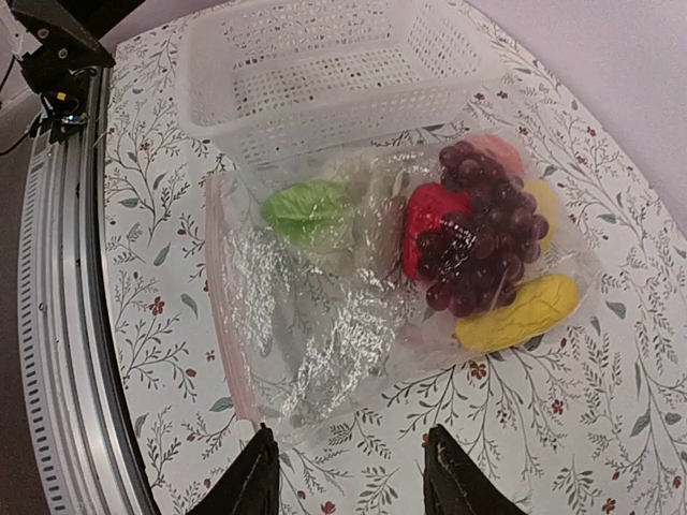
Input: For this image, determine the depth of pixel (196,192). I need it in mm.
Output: 395
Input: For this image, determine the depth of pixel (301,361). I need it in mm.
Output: 312
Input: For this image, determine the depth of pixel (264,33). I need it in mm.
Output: 446
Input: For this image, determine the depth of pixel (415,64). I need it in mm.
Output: 486
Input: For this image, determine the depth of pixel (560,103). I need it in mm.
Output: 459
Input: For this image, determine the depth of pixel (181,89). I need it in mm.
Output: 326
